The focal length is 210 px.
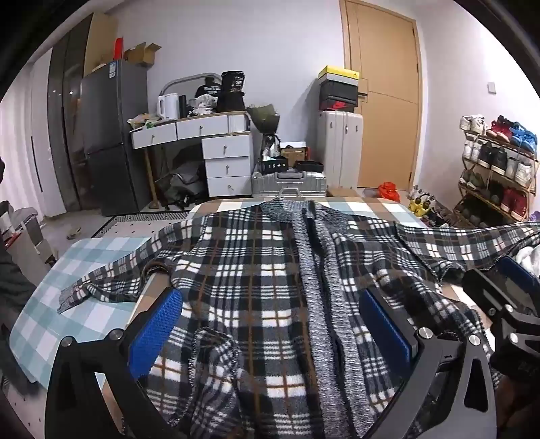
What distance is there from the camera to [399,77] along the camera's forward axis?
1.226m

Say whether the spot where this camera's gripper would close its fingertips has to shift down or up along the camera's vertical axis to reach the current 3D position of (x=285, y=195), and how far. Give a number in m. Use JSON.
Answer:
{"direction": "up", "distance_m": 0.235}

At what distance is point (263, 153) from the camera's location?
122.8cm

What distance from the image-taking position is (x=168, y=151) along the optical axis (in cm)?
155.7

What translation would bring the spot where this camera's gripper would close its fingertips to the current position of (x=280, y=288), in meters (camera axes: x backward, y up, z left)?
(-0.165, -0.051, -0.017)

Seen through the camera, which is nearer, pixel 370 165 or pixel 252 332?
pixel 252 332

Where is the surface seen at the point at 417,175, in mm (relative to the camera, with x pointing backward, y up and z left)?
(-1680, 552, -1515)

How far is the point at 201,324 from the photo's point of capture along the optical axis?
0.228 meters

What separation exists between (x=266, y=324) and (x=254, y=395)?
0.096 meters

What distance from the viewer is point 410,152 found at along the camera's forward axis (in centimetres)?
160.1

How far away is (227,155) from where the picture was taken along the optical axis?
1.302 metres

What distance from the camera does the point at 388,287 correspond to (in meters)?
0.275

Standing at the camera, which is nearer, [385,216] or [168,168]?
[385,216]

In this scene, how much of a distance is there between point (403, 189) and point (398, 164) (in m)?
0.283

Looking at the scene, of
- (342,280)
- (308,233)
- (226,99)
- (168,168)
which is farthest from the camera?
(168,168)

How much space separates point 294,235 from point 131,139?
1.575 m

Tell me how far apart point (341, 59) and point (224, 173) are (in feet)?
4.564

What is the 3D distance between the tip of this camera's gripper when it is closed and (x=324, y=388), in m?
0.139

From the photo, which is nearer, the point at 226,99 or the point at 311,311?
the point at 311,311

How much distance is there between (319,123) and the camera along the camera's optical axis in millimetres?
1387

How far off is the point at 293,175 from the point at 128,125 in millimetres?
1313

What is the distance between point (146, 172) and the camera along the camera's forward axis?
1.499 m

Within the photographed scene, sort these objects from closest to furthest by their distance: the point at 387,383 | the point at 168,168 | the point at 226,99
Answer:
the point at 387,383, the point at 226,99, the point at 168,168

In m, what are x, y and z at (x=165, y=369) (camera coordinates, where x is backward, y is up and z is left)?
(-0.169, -0.152, 0.114)

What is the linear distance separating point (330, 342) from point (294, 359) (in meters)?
0.047

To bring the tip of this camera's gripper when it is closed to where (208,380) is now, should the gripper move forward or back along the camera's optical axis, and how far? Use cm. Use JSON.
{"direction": "forward", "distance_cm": 2.9}

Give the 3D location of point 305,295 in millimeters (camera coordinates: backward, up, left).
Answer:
(-280, -93, -51)
